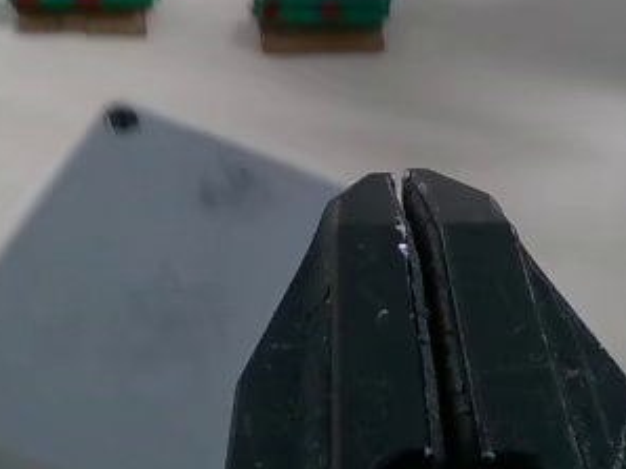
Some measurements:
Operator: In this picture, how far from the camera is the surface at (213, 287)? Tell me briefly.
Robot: It's about 0.158 metres away.
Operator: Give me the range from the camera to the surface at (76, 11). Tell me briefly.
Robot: Somewhere near 0.267 metres.
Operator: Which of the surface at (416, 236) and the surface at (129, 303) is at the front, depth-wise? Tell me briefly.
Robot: The surface at (416, 236) is nearer.
